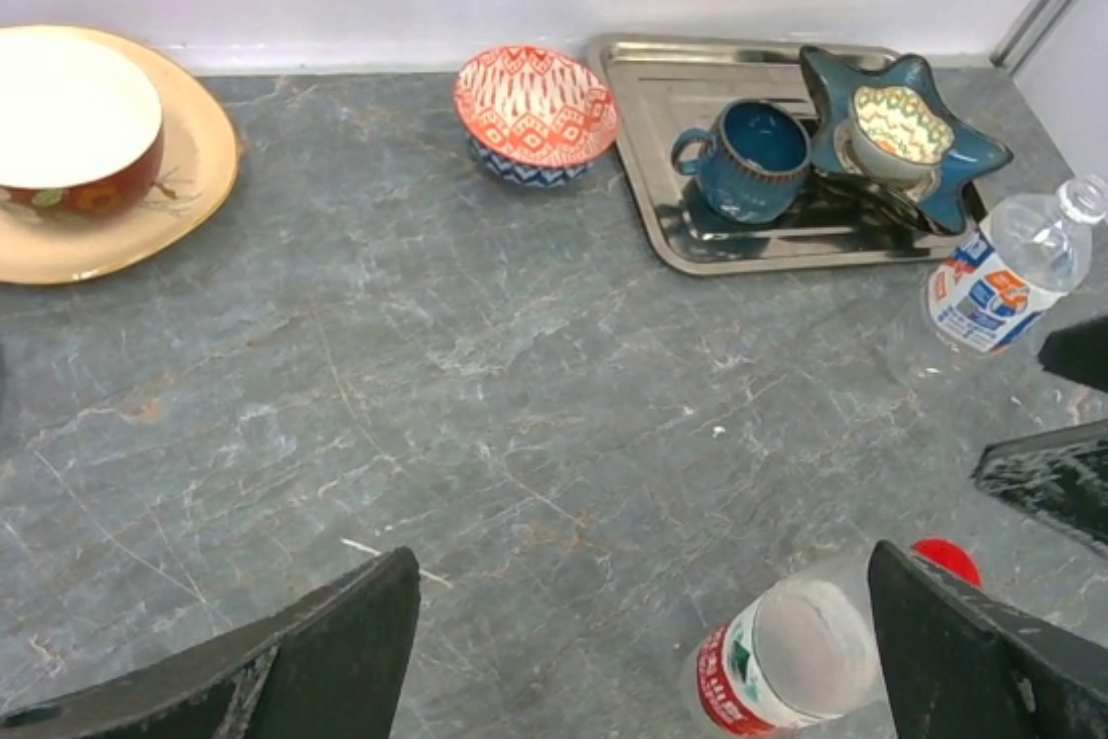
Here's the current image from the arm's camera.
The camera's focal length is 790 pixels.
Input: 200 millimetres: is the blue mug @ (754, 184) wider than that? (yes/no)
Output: No
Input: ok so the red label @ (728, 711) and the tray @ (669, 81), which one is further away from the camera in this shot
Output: The tray lies farther out.
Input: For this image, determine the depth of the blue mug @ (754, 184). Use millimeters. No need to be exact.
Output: It's 588 millimetres away.
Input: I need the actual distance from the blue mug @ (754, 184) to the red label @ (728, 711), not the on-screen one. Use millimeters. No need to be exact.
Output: About 387 millimetres.
